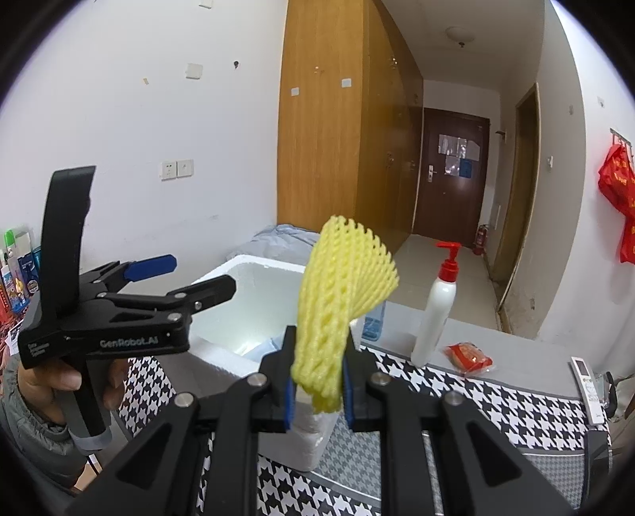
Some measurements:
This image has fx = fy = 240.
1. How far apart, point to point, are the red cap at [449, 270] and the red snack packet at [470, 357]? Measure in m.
0.165 metres
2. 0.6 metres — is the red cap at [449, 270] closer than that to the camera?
yes
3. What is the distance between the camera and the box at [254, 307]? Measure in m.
0.319 metres
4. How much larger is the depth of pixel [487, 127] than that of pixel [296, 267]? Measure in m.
2.139 metres
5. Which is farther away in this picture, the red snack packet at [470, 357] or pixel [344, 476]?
the red snack packet at [470, 357]
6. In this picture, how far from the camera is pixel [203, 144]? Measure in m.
1.025 metres
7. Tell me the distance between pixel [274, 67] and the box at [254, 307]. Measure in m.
1.645 metres
